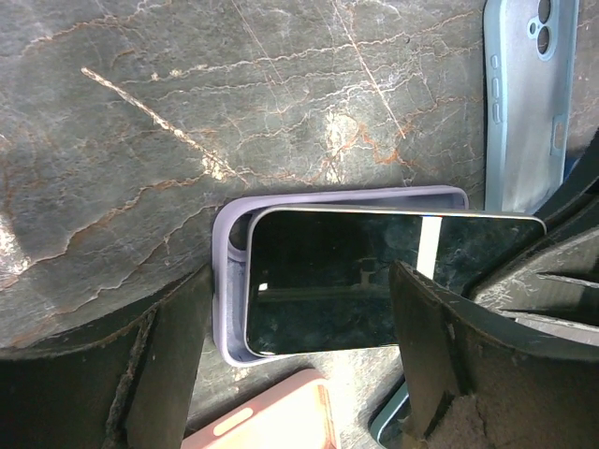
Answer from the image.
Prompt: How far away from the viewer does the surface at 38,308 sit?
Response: 12.4 centimeters.

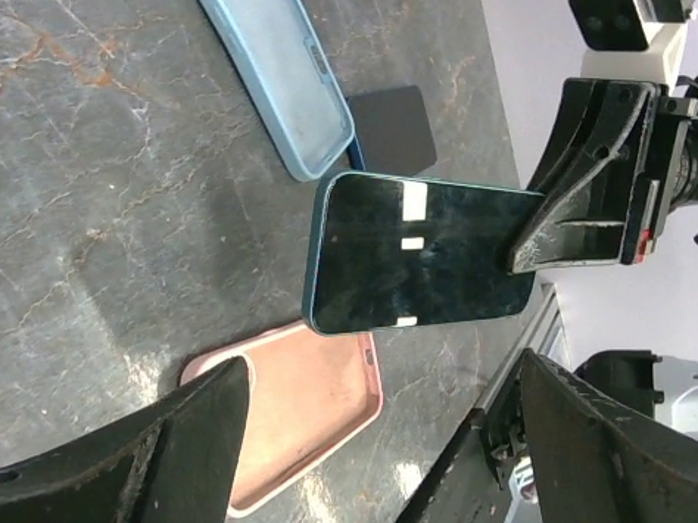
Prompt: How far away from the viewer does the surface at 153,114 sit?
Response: 27.0 centimeters.

